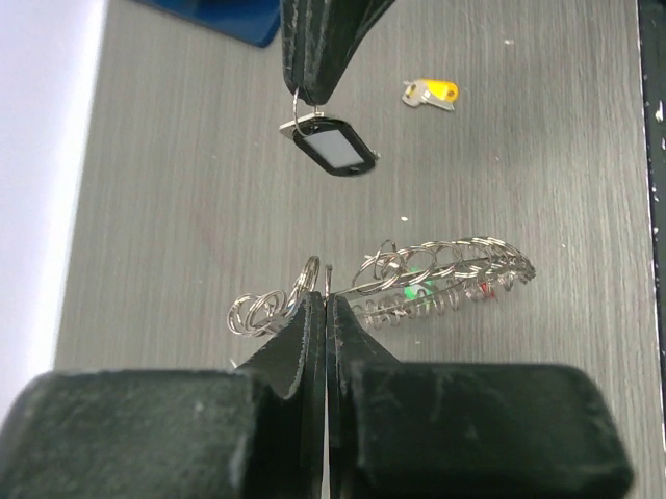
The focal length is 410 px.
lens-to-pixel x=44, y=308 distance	0.60 m
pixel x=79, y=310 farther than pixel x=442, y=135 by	0.20 m
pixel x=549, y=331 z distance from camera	0.32 m
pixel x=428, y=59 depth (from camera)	0.40 m
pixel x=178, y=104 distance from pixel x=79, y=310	0.32 m
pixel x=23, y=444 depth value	0.03 m
